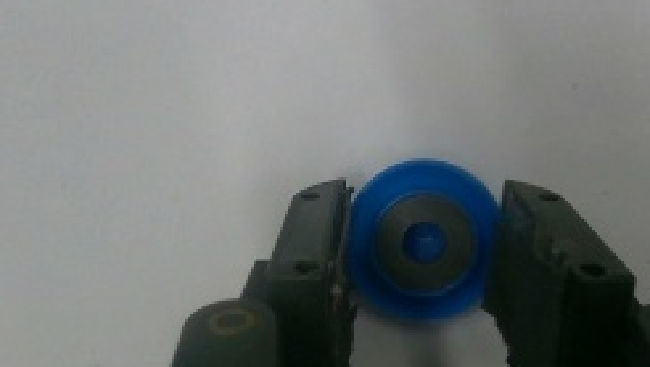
estimated depth of point column 569, row 40: 11.4 centimeters
blue disc (x, y): column 421, row 238
camera-to-point column 170, row 80 distance: 12.0 centimeters
